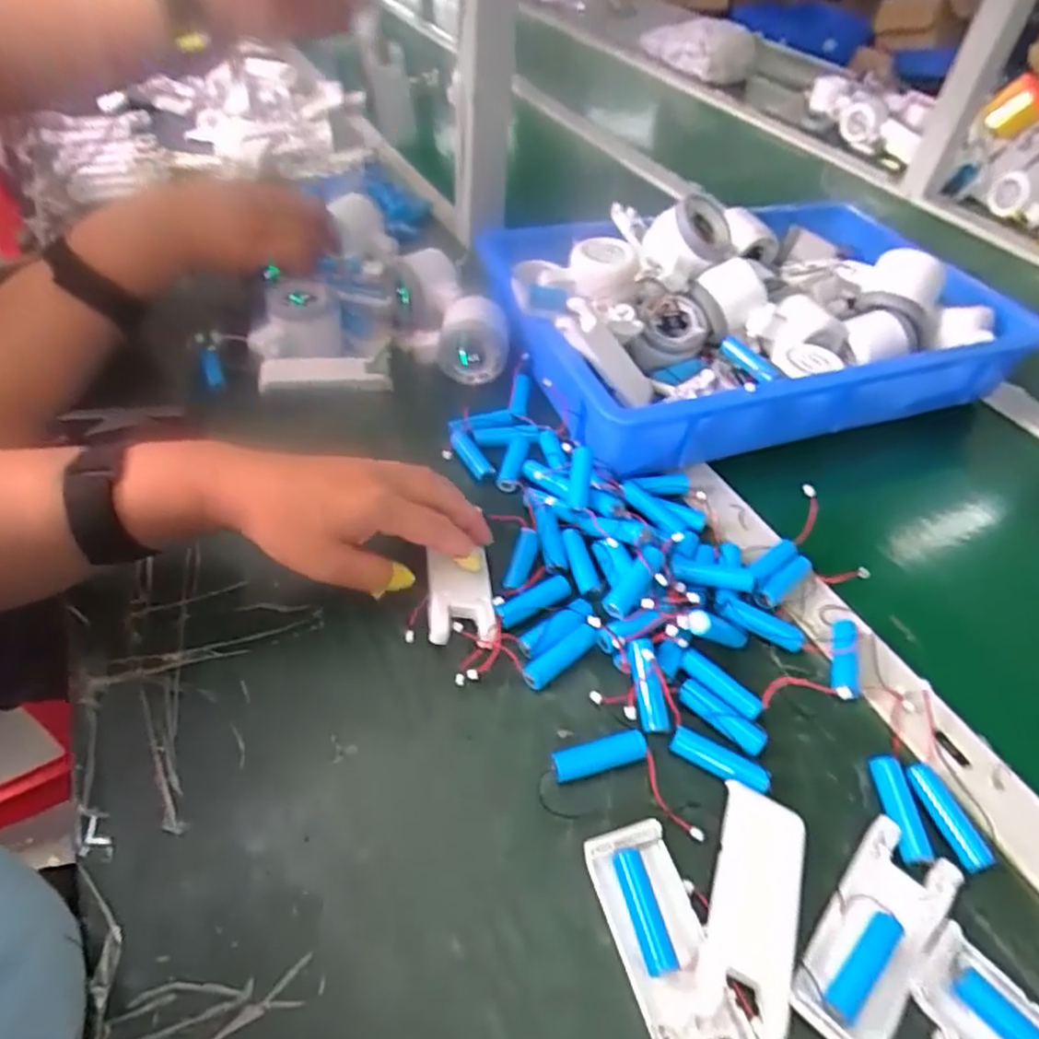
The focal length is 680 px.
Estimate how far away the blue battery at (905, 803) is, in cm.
35.3
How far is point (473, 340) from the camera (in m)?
0.563
